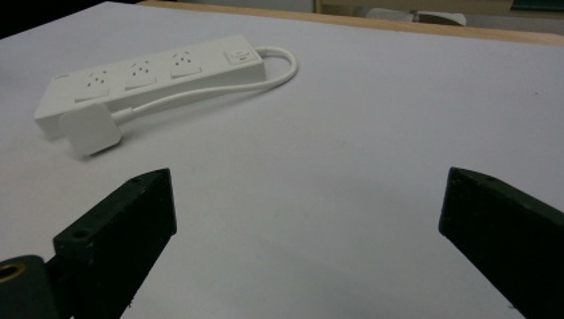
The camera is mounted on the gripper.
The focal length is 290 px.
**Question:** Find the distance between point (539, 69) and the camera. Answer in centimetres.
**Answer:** 28.1

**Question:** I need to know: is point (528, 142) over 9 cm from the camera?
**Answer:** Yes

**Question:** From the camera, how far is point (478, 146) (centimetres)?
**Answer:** 21.1

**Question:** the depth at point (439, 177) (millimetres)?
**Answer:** 194

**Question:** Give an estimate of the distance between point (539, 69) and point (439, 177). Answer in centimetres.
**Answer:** 19.7

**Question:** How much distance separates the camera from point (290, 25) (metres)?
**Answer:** 0.422

